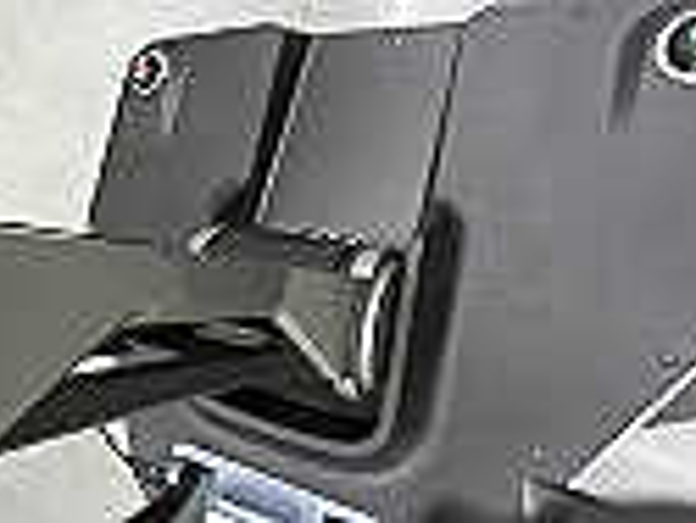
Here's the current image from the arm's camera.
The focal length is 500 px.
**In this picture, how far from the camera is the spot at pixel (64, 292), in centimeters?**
Close to 15.9 centimeters.

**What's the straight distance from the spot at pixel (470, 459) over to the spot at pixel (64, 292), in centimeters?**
I'd say 32.3 centimeters.

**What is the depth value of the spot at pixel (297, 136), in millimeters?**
I'd estimate 550 millimeters.

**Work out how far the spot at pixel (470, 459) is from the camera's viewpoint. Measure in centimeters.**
The depth is 38.6 centimeters.

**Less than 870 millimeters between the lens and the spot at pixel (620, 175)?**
yes

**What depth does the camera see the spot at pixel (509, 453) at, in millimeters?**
About 380 millimeters.

